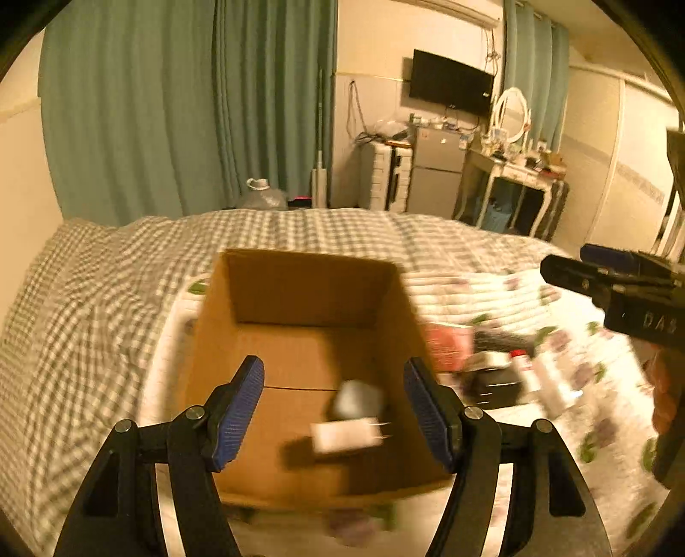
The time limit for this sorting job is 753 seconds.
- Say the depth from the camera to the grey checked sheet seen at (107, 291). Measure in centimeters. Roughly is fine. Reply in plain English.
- Maybe 29 centimetres.
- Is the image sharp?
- No, the image is somewhat blurry, especially around the items on the bed.
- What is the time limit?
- 753 seconds
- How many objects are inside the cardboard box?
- There are two objects inside the cardboard box.
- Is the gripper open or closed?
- It is open
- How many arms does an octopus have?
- Eight arms
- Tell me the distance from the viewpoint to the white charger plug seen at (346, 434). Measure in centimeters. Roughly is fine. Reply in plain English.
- The white charger plug seen at (346, 434) sits about 19 centimetres away.
